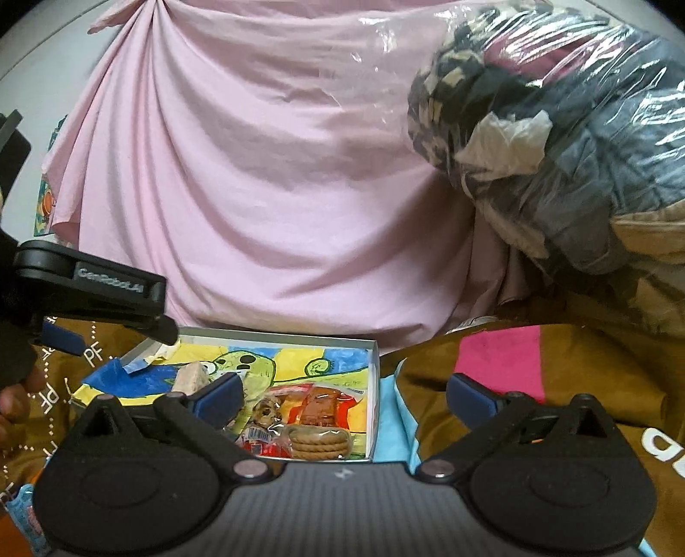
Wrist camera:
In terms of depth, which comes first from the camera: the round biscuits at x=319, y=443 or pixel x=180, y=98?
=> the round biscuits at x=319, y=443
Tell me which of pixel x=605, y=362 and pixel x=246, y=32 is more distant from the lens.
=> pixel x=246, y=32
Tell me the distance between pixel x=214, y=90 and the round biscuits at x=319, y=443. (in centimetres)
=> 62.7 cm
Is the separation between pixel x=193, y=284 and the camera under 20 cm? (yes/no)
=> no
